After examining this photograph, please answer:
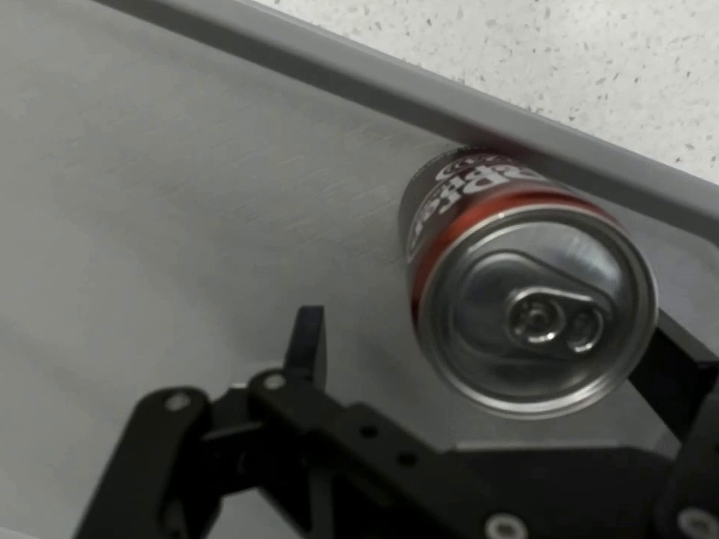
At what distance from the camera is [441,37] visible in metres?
0.205

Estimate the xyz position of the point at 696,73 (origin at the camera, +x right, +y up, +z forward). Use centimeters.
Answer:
(12.8, 7.4, 20.4)

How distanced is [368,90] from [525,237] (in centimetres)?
10.7

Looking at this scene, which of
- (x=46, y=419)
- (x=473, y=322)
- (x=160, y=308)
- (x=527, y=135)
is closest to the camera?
(x=473, y=322)

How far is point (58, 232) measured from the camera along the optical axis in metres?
0.234

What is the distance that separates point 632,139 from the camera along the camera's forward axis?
0.700 ft

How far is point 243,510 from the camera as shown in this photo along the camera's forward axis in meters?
0.275

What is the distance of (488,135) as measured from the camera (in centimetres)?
19.9

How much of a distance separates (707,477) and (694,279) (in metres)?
0.176

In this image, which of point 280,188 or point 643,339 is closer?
point 643,339

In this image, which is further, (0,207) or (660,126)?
(0,207)

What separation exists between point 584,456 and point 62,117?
0.723ft

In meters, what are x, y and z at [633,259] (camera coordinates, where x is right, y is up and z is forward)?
(0.062, 0.002, 0.122)

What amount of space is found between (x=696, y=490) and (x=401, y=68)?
0.158 meters

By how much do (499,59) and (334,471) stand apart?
0.171 meters

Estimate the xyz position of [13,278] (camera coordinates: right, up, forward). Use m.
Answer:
(-0.151, -0.004, 0.242)

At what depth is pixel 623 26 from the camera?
0.200m

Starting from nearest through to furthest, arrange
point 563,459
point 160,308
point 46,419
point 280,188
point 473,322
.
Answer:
point 563,459 → point 473,322 → point 280,188 → point 160,308 → point 46,419

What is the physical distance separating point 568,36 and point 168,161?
16.3cm

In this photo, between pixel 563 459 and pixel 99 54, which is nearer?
pixel 563 459

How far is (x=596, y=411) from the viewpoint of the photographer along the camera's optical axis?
0.248 m

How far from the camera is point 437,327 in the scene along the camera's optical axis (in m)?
0.127

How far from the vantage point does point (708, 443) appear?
3.31 inches
